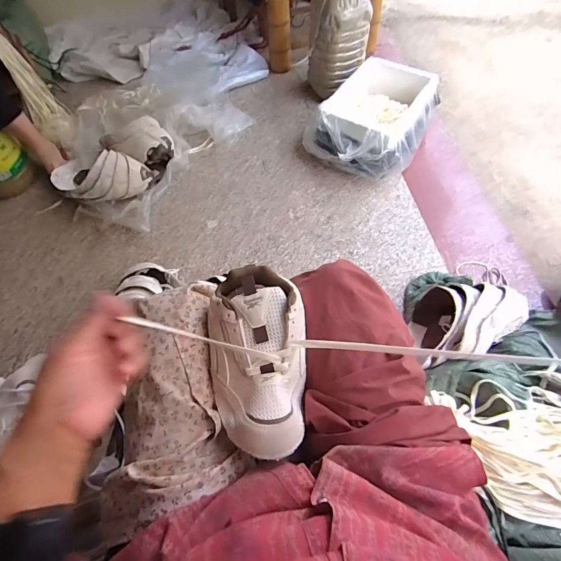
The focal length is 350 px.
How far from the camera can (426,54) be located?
1525 millimetres

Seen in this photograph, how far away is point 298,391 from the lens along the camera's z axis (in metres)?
0.410

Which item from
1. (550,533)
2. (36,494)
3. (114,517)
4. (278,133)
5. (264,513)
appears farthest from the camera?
(278,133)

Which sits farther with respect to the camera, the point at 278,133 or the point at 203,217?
the point at 278,133

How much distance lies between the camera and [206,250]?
1030 millimetres

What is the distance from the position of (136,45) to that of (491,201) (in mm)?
1568

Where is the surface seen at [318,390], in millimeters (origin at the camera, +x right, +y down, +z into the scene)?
(44, 127, 406)

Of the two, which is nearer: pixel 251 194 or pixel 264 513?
pixel 264 513

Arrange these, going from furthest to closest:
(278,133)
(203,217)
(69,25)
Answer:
(69,25)
(278,133)
(203,217)

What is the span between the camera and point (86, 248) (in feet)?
3.418

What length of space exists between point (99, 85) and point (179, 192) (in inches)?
31.45

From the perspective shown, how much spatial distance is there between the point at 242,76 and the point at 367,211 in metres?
0.861

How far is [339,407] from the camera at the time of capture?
0.380 m

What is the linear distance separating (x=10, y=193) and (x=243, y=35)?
1.184m

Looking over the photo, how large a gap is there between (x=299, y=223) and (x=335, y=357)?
0.707 m

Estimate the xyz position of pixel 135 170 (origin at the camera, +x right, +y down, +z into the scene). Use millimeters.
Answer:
(-448, -339, 1081)

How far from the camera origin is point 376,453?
1.121ft

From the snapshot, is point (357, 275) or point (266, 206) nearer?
point (357, 275)

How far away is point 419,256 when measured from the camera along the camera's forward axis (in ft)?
3.213

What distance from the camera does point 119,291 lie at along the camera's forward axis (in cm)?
83.3

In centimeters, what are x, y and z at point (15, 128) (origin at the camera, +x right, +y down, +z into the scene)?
(-81.0, -46.5, 107.1)

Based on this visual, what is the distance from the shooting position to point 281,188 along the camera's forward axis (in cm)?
113.4

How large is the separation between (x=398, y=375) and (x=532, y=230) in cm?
97.0
